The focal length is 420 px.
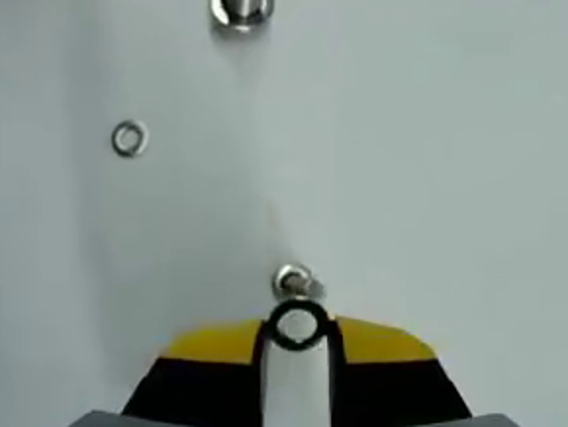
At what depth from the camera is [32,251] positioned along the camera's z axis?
0.191 meters

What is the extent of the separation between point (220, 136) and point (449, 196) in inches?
5.16

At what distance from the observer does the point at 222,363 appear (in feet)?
0.285

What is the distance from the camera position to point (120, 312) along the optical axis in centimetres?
19.4

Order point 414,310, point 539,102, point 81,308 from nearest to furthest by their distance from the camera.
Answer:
point 81,308, point 414,310, point 539,102

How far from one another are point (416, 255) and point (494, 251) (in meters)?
0.053

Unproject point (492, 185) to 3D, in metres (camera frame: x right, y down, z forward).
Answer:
(0.125, -0.013, 0.228)

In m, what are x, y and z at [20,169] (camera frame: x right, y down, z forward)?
(-0.144, -0.018, 0.194)

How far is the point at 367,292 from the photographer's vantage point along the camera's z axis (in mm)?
211

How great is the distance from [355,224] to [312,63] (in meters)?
0.092

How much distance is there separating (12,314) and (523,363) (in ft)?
0.966

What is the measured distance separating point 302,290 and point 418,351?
117 millimetres

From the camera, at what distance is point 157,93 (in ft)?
0.686

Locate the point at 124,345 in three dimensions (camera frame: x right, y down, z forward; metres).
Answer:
(-0.079, 0.069, 0.192)

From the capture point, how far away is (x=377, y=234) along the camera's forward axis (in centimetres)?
21.5

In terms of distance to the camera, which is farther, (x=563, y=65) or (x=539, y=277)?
(x=563, y=65)

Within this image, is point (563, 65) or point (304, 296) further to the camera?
point (563, 65)

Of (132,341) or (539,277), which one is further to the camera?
(539,277)

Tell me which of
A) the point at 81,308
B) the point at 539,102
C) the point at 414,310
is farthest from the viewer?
the point at 539,102

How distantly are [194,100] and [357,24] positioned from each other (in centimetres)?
10.9

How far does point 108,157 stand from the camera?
0.662ft

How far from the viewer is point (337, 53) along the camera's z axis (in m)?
0.225

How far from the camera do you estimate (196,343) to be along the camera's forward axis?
0.309 ft
